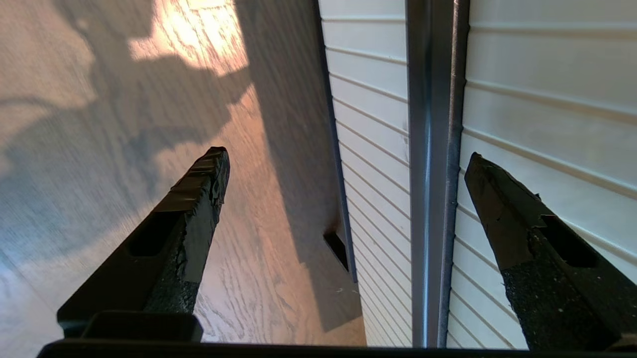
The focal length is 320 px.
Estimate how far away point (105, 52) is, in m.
0.302
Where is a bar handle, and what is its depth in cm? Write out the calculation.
Pixel: (432, 174)
Edges: (410, 173), (458, 172)
Size in the image = √((458 - 410)² + (173 - 172)²) = 48 px
Real size ≈ 2.5 cm
Depth = focal length × real size / size in the image = 320 × 2.5 / 48 = 16.7 cm
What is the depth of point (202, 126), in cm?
36.5
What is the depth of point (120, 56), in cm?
30.8
